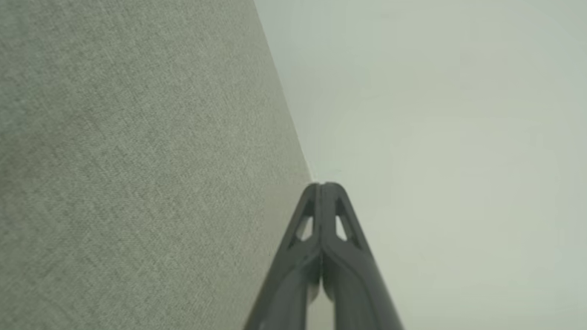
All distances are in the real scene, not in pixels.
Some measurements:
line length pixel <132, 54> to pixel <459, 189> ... 56 cm.
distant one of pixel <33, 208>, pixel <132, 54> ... Pixel <132, 54>.
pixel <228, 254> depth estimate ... 23 cm.
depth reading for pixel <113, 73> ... 15 cm.
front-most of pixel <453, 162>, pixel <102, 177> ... Pixel <102, 177>.
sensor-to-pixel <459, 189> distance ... 60 cm.
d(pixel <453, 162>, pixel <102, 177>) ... 55 cm.
